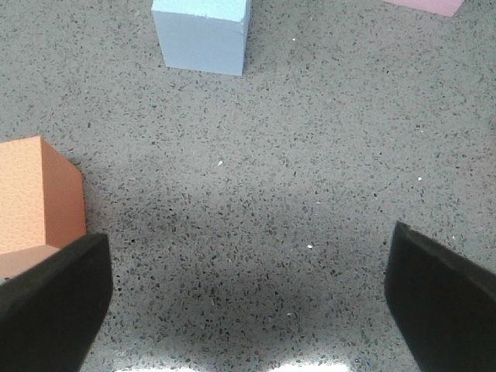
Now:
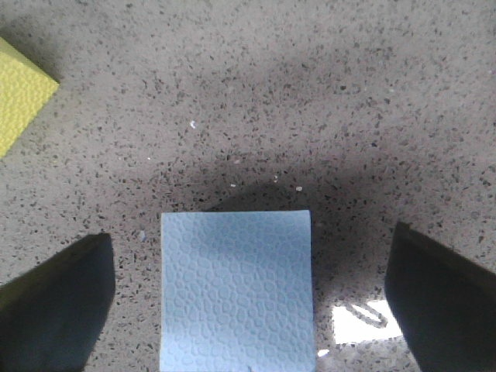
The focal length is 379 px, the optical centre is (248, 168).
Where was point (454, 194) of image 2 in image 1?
[342, 18]
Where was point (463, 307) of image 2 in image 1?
on the gripper
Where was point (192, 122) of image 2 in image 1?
out of view
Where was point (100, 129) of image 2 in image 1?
out of view
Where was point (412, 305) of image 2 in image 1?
on the gripper
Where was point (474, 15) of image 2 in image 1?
out of view
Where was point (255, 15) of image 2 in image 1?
out of view
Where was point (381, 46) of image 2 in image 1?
out of view
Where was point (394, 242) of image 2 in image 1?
on the gripper
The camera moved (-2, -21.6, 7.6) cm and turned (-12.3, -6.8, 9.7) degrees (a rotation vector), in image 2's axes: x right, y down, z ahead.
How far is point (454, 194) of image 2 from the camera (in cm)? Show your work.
Same point in image 1: (342, 18)
Lens distortion: small
Without the rotation = (342, 18) rotated by (12.3, 6.8, -9.7) degrees = (368, -115)
Parallax in y = -115 - 194 = -309 px
Pixels from centre = -115 - 168 = -283 px
Depth = (focal length * move down - pixels from centre * move ahead) / parallax = (379 * (-21.6) - (-283) * 7.6) / (-309) = (-8186.4 - (-2150.8)) / (-309) = -6035.6 / (-309) = 19.5 cm
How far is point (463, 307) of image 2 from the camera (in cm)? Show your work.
Same point in image 1: it moves with the camera, so can't triangulate
Estimated depth ~ 7.3 cm
